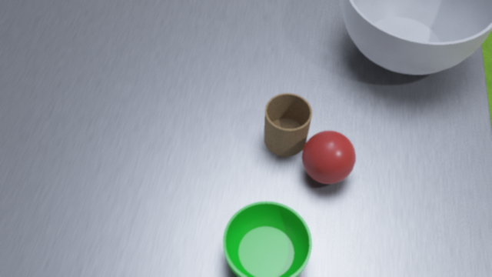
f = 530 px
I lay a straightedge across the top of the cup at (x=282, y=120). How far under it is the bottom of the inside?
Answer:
0.043 meters
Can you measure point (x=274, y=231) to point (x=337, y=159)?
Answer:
0.097 meters
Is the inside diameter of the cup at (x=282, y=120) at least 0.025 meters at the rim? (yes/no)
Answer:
yes
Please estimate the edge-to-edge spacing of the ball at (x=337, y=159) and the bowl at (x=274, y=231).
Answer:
0.048 meters
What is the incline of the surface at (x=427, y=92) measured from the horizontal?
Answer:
0°
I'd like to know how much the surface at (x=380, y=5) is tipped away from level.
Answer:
46°
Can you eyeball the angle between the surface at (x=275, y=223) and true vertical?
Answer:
48°
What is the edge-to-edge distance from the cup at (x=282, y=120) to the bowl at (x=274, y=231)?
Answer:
0.075 meters
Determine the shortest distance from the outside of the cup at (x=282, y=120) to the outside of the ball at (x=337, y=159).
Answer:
0.007 meters
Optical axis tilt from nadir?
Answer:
35°
